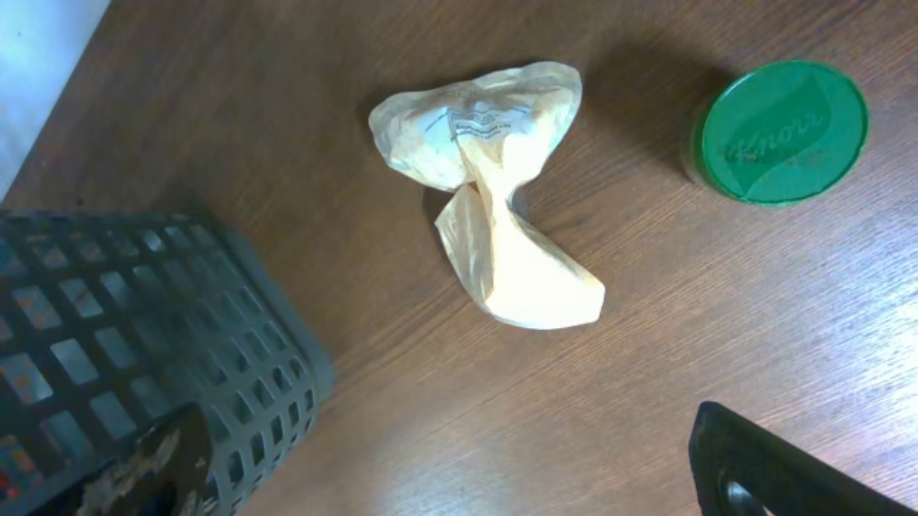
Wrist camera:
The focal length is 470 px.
**What left-right and up-down translation of the end effector aligns it with the green-lidded jar @ (779, 131), leaving depth alone, in millimeters?**
right 150 mm and up 35 mm

**L/R offset to the pale bag @ (466, 135) from the tips, in millimeters?**
right 6 mm

**Wrist camera view: which way, up or down, to aim the gripper at the pale bag @ (466, 135)?**
up

**What is the forward (approach-axis) distance from the jaw tips to the green-lidded jar @ (779, 131), in millimeters?**
about 148 mm

